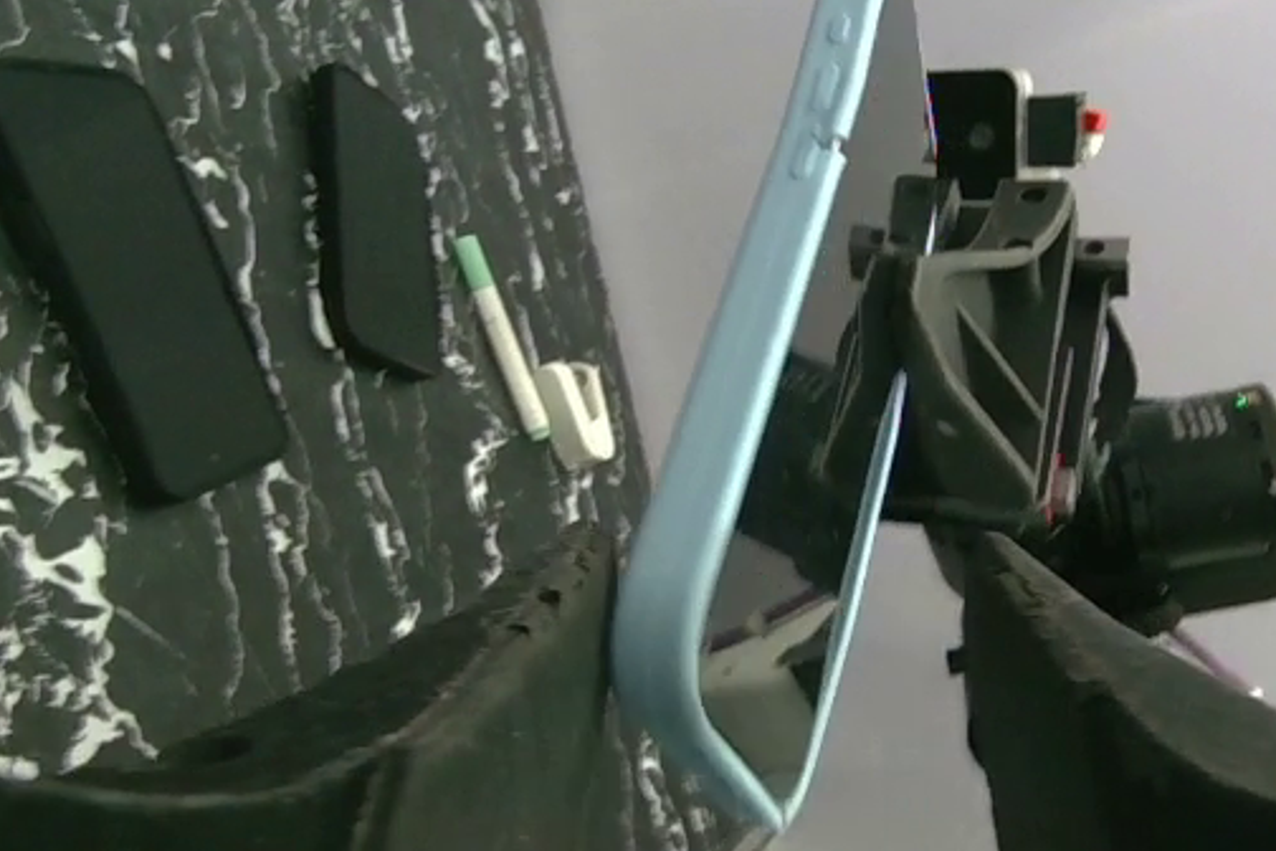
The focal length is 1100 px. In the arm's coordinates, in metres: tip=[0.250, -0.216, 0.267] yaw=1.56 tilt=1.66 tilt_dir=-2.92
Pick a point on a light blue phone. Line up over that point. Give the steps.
Light blue phone: at (745, 578)
Going straight down, the gripper lands at: (755, 561)
Offset right in the picture: about 0.001 m
Offset up in the picture: about -0.003 m
Picture right, in the arm's axes = (cos(yaw), sin(yaw)) = (cos(1.56), sin(1.56)) = (0.011, 1.000)
Picture up, in the arm's axes = (-sin(yaw), cos(yaw)) = (-1.000, 0.011)
Move = offset right * picture right + offset up * picture up = 0.001 * (0.011, 1.000) + (-0.003) * (-1.000, 0.011) = (0.003, 0.001) m
Target = tip + move = (0.250, -0.216) + (0.003, 0.001) = (0.253, -0.215) m
Distance to move = sqrt(0.003^2 + 0.001^2) = 0.003 m
Lined up before the move (within 0.02 m)? 0.003 < 0.02, so yes
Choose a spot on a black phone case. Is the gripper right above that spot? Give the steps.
Black phone case: at (87, 183)
Going straight down, the gripper lands at: (755, 561)
Offset right in the picture: about -0.038 m
Offset up in the picture: about 0.228 m
Picture right, in the arm's axes = (cos(yaw), sin(yaw)) = (cos(1.56), sin(1.56)) = (0.011, 1.000)
Picture up, in the arm's axes = (-sin(yaw), cos(yaw)) = (-1.000, 0.011)
Move = offset right * picture right + offset up * picture up = -0.038 * (0.011, 1.000) + 0.228 * (-1.000, 0.011) = (-0.228, -0.035) m
Target = tip + move = (0.250, -0.216) + (-0.228, -0.035) = (0.022, -0.251) m
Distance to move = sqrt((-0.228)^2 + (-0.035)^2) = 0.231 m
Lined up (within 0.02 m)? 0.231 >= 0.02, so no
